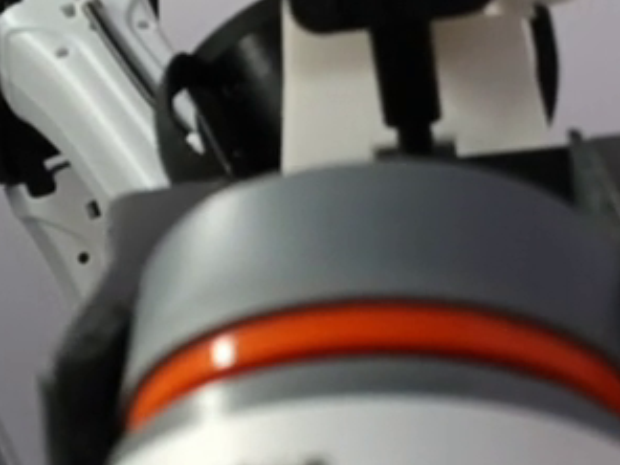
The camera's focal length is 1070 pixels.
[request] Is the distance from the camera to point (x=430, y=72) greater than the distance to point (x=244, y=269)? (yes/no)
[reply] yes
[request] Is the distance from the camera to point (x=359, y=208) greater than the distance to point (x=344, y=1)? (yes/no)
[reply] no
[request] Is the distance from the camera to point (x=128, y=233) greater than the distance to point (x=114, y=373)? (yes/no)
[reply] yes
[request] Can you tell how far point (x=585, y=355) is from the camera? (in centimetres) Just the number.
[reply] 8.2
